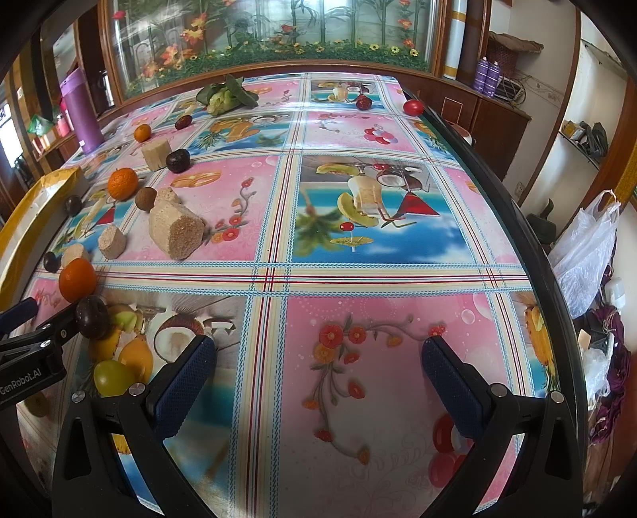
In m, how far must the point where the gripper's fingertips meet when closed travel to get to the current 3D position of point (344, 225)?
0.073

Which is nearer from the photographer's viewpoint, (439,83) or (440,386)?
(440,386)

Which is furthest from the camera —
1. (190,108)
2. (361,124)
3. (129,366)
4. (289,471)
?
(190,108)

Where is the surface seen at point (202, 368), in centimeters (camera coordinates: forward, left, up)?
(9.2, 5.0, -4.4)

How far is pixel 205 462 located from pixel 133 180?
9.50 inches

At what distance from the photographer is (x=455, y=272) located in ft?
0.450

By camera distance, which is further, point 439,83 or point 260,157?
point 439,83

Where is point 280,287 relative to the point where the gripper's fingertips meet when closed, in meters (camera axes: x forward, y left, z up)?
(0.003, 0.021, 0.025)

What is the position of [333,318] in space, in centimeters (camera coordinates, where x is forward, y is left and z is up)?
(12.2, -0.8, -2.6)

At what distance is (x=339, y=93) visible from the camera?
0.351 meters

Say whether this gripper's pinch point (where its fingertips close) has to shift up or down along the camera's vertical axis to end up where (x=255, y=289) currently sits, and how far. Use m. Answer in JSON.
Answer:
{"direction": "up", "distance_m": 0.024}

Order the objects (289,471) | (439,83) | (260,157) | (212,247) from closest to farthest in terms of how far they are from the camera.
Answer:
(289,471)
(212,247)
(260,157)
(439,83)

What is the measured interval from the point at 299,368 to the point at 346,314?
0.036 metres

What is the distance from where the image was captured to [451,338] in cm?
11.2

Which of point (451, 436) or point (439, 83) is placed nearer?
point (451, 436)

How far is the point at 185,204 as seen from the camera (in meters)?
0.178

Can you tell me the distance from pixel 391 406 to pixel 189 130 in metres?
0.393

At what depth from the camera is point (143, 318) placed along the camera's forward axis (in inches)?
4.64

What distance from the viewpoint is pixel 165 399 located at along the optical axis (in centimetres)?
6.1

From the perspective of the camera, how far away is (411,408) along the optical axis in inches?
3.64

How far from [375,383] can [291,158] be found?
7.71 inches

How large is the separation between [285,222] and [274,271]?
40mm

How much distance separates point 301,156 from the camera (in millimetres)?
215

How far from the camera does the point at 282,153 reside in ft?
0.718

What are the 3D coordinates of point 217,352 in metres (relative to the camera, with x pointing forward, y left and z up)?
(0.109, 0.049, -0.043)

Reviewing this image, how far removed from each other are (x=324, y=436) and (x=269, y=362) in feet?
0.142

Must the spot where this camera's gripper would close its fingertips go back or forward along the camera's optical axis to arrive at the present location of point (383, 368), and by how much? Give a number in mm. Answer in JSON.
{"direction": "back", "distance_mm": 24}
